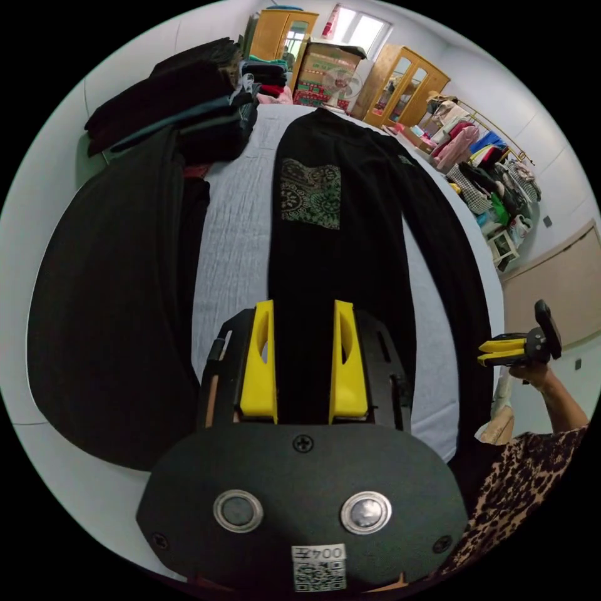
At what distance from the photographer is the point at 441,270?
325 millimetres

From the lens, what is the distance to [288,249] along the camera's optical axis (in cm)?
25.2

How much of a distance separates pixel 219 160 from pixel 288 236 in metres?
0.267

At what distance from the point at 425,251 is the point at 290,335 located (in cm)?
34.9

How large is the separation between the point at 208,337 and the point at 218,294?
0.191ft

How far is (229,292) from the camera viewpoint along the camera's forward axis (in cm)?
22.3

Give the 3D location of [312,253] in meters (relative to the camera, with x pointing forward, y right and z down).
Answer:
(0.257, 0.014, -0.080)

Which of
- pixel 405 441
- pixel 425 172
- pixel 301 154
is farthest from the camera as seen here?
pixel 425 172

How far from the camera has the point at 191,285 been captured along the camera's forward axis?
0.206m

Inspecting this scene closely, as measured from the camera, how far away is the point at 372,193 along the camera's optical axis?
31.9 centimetres

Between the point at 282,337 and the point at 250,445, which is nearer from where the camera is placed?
the point at 250,445

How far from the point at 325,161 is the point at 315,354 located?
1.341ft

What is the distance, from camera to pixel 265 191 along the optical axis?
27.6 centimetres

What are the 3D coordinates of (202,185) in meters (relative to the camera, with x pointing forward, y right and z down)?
(0.230, -0.171, -0.206)

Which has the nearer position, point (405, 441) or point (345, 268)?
point (405, 441)

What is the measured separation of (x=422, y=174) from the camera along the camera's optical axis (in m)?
0.434

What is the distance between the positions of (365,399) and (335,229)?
27.2 centimetres

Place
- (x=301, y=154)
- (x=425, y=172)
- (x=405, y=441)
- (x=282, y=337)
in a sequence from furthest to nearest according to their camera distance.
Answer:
1. (x=425, y=172)
2. (x=301, y=154)
3. (x=282, y=337)
4. (x=405, y=441)

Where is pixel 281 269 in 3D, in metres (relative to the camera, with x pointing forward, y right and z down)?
(0.244, -0.030, -0.052)

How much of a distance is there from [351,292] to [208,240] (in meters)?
0.230

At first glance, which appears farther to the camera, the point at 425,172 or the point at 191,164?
the point at 425,172

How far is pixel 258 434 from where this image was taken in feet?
0.156

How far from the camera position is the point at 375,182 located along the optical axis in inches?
13.36
